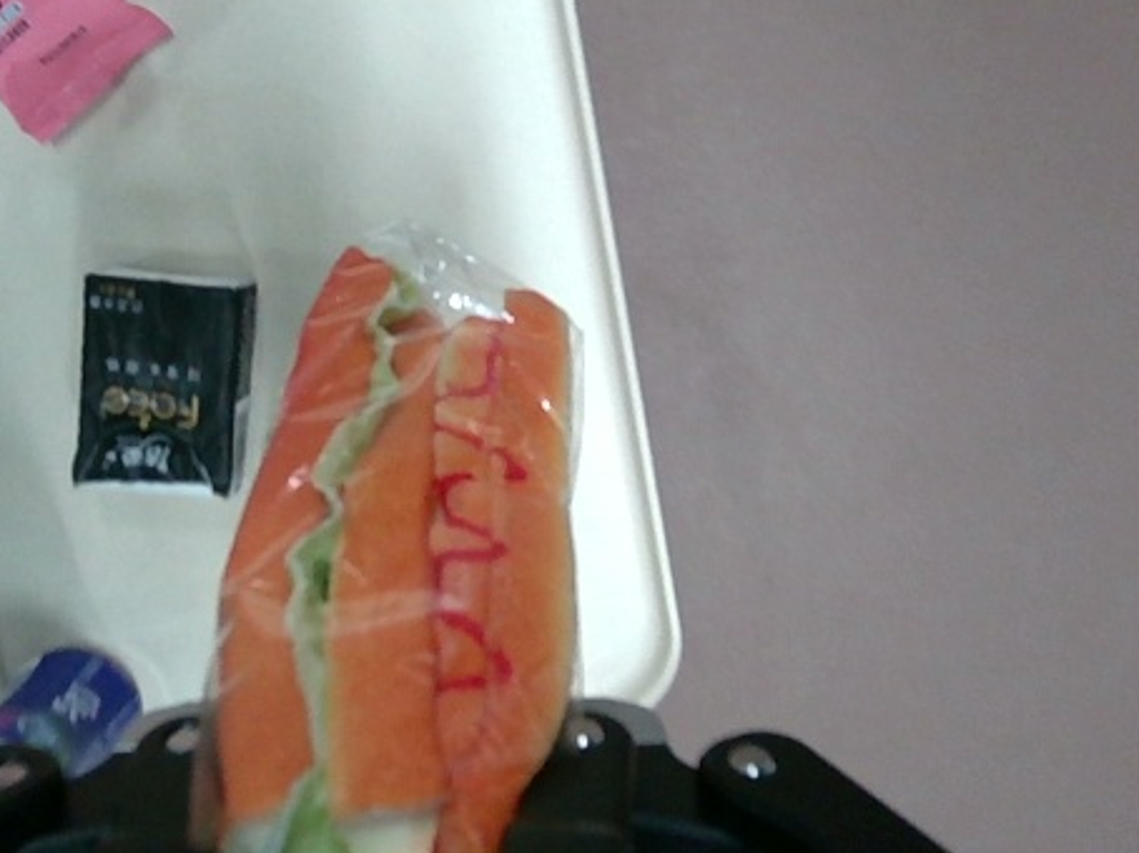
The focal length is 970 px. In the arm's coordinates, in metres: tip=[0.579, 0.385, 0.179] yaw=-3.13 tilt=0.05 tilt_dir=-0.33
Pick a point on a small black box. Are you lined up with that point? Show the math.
Small black box: pixel (166, 382)
Spot straight below the gripper: (477, 409)
Gap right in the picture ~ -0.100 m
Gap up in the picture ~ 0.016 m
Picture right, in the arm's axes = (cos(yaw), sin(yaw)) = (cos(-3.13), sin(-3.13)) = (-1.000, -0.012)
Picture up, in the arm's axes = (-sin(yaw), cos(yaw)) = (0.012, -1.000)
Move = gap right * picture right + gap up * picture up = -0.100 * (-1.000, -0.012) + 0.016 * (0.012, -1.000) = (0.100, -0.015) m
Goal = tip + move = (0.579, 0.385) + (0.100, -0.015) = (0.679, 0.370) m
Distance to move = sqrt(0.100**2 + (-0.015)**2) = 0.101 m
Lined up (within 0.02 m)? 0.101 >= 0.02, so no
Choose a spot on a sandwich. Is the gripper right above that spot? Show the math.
Sandwich: pixel (402, 568)
Spot straight below the gripper: (477, 409)
Gap right in the picture ~ 0.004 m
Gap up in the picture ~ 0.029 m (measured parallel to the ground, though from here the point appears below the landing spot)
Picture right, in the arm's axes = (cos(yaw), sin(yaw)) = (cos(-3.13), sin(-3.13)) = (-1.000, -0.012)
Picture up, in the arm's axes = (-sin(yaw), cos(yaw)) = (0.012, -1.000)
Move = gap right * picture right + gap up * picture up = 0.004 * (-1.000, -0.012) + 0.029 * (0.012, -1.000) = (-0.004, -0.029) m
Goal = tip + move = (0.579, 0.385) + (-0.004, -0.029) = (0.575, 0.356) m
Distance to move = sqrt((-0.004)**2 + (-0.029)**2) = 0.029 m
Lined up (within 0.02 m)? 0.029 >= 0.02, so no
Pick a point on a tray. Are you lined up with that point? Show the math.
Tray: pixel (367, 13)
Spot straight below the gripper: (477, 409)
Gap right in the picture ~ -0.034 m
Gap up in the picture ~ 0.136 m
Picture right, in the arm's axes = (cos(yaw), sin(yaw)) = (cos(-3.13), sin(-3.13)) = (-1.000, -0.012)
Picture up, in the arm's axes = (-sin(yaw), cos(yaw)) = (0.012, -1.000)
Move = gap right * picture right + gap up * picture up = -0.034 * (-1.000, -0.012) + 0.136 * (0.012, -1.000) = (0.036, -0.136) m
Goal = tip + move = (0.579, 0.385) + (0.036, -0.136) = (0.615, 0.249) m
Distance to move = sqrt(0.036**2 + (-0.136)**2) = 0.141 m
Lined up (within 0.02 m)? 0.141 >= 0.02, so no
